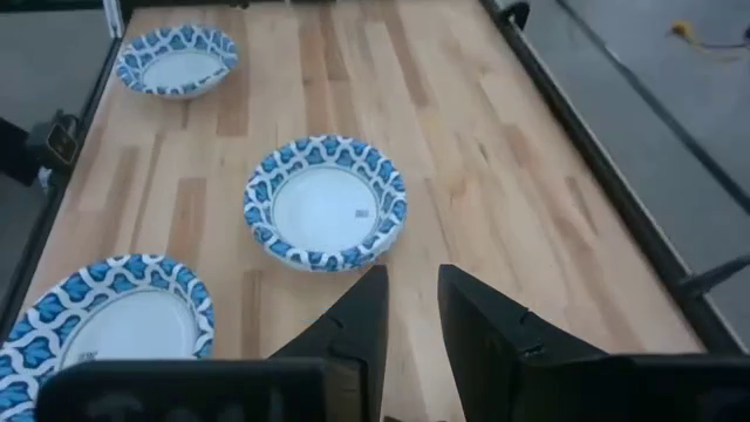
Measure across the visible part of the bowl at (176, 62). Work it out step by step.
True size ≈ 18.0 cm
Opposite edges: (117, 62), (236, 62)
Size in the image = 236 − 117 = 119 px
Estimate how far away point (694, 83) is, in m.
2.165
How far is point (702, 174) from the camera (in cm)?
174.3
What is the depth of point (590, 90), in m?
2.079
